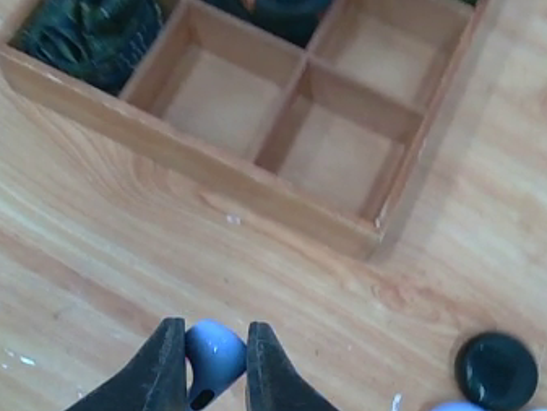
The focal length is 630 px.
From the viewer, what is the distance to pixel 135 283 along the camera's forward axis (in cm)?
38.4

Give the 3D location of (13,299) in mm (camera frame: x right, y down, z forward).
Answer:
(-157, 57, 372)

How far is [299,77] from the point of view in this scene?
0.395 m

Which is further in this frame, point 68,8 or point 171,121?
point 171,121

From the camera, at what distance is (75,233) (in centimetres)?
39.2

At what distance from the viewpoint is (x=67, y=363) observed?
1.189ft

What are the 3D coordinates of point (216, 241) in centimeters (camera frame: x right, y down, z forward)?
(-3.6, 2.3, 40.0)

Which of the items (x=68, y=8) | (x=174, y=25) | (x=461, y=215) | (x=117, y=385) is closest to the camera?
(x=117, y=385)

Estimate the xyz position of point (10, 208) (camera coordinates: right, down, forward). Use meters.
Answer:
(-0.166, 0.002, 0.393)

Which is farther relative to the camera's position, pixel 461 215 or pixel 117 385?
pixel 461 215

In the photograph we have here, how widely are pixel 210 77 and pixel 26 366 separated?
0.730 feet

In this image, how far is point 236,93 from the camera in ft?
1.429

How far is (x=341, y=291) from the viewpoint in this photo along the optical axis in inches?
15.64

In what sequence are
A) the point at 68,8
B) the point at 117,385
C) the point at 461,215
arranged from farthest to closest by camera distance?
the point at 461,215 → the point at 68,8 → the point at 117,385

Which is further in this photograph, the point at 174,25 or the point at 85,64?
the point at 174,25

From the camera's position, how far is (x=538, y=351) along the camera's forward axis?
397 millimetres

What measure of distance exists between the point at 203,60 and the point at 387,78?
128 millimetres

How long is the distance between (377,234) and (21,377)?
0.730ft

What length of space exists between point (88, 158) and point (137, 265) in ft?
0.263

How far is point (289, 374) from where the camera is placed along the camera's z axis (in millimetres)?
108

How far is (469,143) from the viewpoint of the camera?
44.6 cm

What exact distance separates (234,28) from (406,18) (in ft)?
0.418

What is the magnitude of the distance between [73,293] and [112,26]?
0.523 feet
